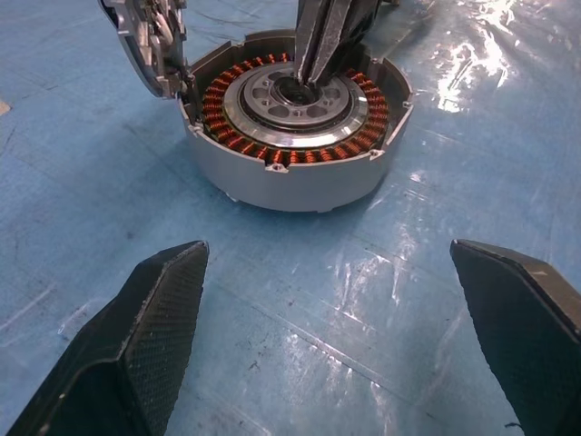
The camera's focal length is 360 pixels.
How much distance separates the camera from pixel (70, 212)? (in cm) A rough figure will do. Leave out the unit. 14
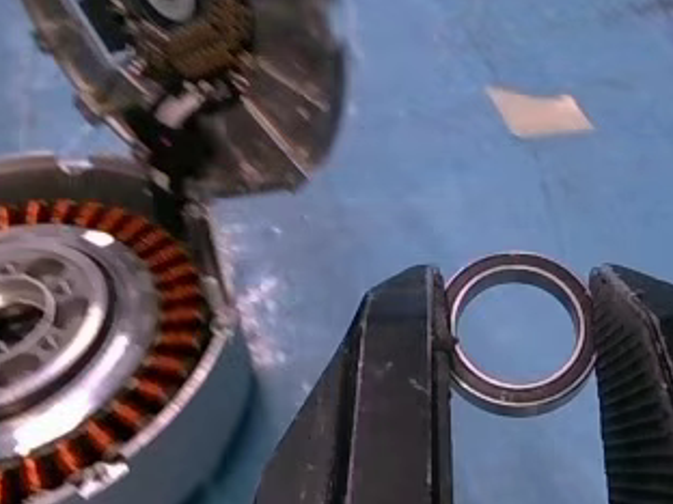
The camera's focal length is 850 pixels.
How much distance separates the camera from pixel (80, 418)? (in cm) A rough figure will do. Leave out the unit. 15
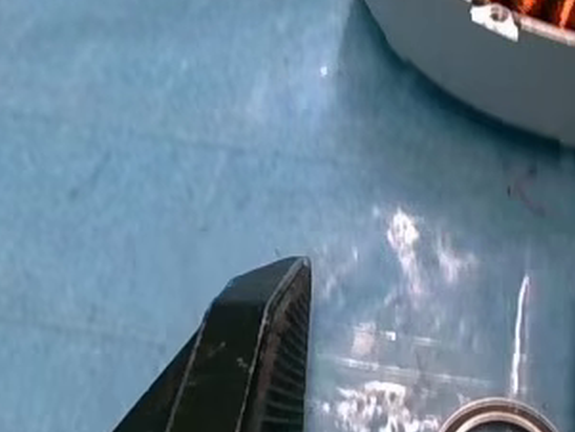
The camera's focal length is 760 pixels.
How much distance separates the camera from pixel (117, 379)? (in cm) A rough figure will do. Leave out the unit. 12
